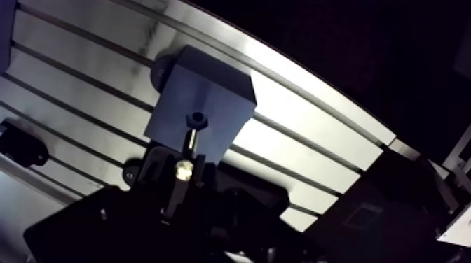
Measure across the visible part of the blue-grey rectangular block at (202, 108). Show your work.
Actual size ≈ 7.3 cm
Edge pixels: (163, 89), (242, 127)
Size in the image = √((242 - 163)² + (127 - 89)²) = 88 px
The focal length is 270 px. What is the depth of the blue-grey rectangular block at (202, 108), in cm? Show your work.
Depth = focal length × actual size / size in the image = 270 × 7.3 / 88 = 22.4 cm
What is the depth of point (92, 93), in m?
0.283
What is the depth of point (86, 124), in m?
0.306
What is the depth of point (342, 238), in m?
1.971
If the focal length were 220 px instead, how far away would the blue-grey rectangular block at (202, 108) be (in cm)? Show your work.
Depth = focal length × actual size / size in the image = 220 × 7.3 / 88 = 18.2 cm
